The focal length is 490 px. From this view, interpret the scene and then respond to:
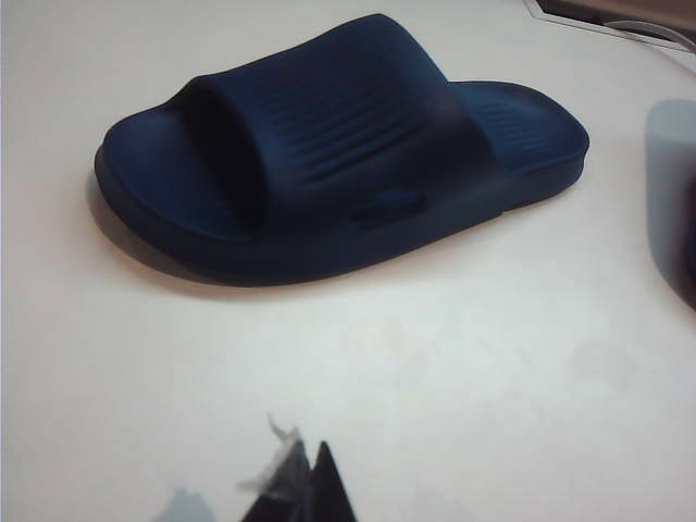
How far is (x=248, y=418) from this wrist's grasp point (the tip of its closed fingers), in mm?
89

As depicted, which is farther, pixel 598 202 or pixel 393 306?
pixel 598 202

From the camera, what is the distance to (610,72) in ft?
1.45

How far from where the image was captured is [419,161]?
0.21 meters

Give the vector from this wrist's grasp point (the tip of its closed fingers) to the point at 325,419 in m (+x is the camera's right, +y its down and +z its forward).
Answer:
(-0.002, 0.020, 0.087)

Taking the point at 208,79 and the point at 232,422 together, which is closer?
the point at 232,422

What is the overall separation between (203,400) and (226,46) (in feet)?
0.84

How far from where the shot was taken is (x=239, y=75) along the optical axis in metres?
0.22

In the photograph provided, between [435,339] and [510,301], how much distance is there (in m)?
0.05

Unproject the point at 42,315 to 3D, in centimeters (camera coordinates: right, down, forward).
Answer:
(-11.8, 2.0, 18.6)

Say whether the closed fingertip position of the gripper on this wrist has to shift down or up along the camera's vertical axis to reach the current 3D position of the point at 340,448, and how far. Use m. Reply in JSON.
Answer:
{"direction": "down", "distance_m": 0.029}

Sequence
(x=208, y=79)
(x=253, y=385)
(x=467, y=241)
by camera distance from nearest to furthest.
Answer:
(x=253, y=385) < (x=208, y=79) < (x=467, y=241)

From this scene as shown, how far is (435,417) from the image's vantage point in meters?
0.19

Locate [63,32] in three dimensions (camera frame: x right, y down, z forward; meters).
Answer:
(-0.185, -0.145, 0.311)

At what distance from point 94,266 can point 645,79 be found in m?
0.47

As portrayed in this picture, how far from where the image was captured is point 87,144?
250mm

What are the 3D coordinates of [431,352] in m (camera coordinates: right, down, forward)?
(0.032, 0.039, 0.211)

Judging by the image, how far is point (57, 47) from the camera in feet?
0.98

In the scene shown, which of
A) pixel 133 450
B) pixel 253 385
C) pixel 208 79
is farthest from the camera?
pixel 208 79

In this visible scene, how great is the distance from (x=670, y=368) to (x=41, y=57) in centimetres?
37.7

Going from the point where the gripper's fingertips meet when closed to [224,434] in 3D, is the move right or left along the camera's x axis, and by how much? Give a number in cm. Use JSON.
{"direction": "left", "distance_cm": 3.7}

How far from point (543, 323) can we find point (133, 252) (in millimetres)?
188

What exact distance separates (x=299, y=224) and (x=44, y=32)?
239mm

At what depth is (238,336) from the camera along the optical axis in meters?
0.20

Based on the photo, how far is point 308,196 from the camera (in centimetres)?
19.7

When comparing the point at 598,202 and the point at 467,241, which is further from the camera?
the point at 598,202

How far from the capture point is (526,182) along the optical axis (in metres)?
0.27
